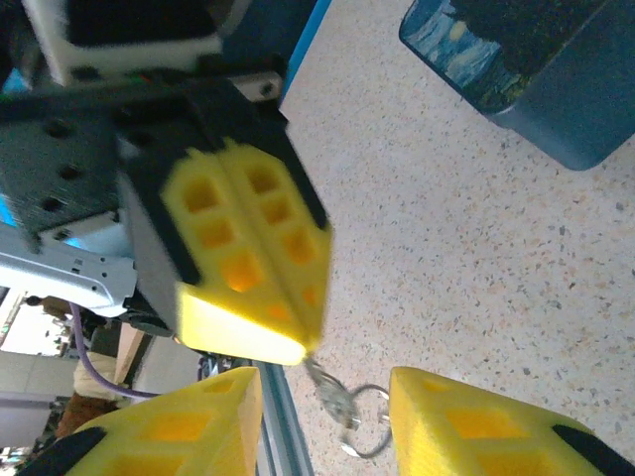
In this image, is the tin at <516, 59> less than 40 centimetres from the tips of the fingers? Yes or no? yes
